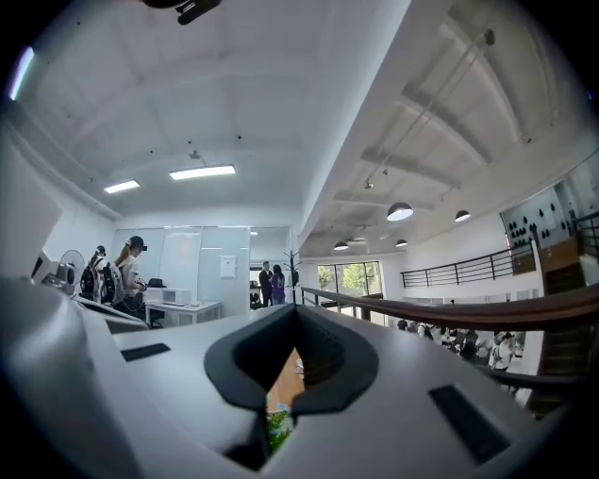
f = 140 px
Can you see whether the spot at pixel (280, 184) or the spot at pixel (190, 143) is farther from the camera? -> spot at pixel (280, 184)
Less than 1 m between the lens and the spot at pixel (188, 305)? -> nope
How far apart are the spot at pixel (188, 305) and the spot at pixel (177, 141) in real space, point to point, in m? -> 3.24
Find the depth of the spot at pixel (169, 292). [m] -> 1.82
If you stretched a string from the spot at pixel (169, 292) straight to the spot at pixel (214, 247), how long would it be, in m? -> 1.36
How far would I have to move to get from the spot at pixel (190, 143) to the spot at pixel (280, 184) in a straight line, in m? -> 2.33
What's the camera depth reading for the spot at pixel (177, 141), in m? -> 2.08
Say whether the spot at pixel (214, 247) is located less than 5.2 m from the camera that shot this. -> yep
